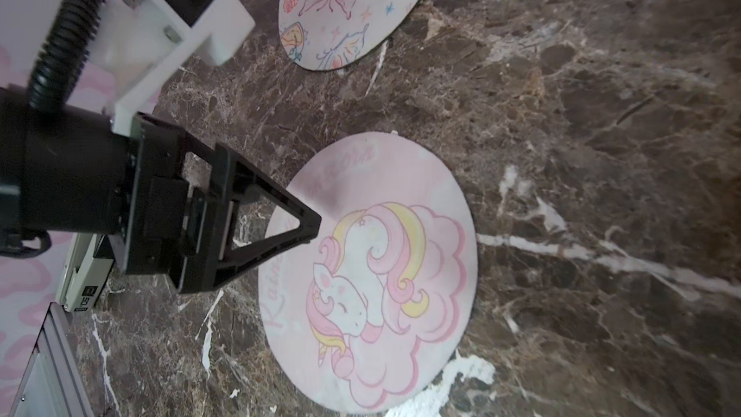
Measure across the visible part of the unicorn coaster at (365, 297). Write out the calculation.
Real size ≈ 17.8 cm
Opposite edges: (325, 406), (416, 143)
Apparent size = √((416 − 325)² + (406 − 143)²) = 278 px
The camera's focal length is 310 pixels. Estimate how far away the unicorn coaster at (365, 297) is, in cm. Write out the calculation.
Depth = focal length × real size / apparent size = 310 × 17.8 / 278 = 19.8 cm
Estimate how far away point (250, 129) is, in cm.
30.0
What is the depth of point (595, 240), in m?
0.15
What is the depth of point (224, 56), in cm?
16.5
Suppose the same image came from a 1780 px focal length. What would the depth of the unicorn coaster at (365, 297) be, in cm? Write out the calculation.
Depth = focal length × real size / apparent size = 1780 × 17.8 / 278 = 114.0 cm
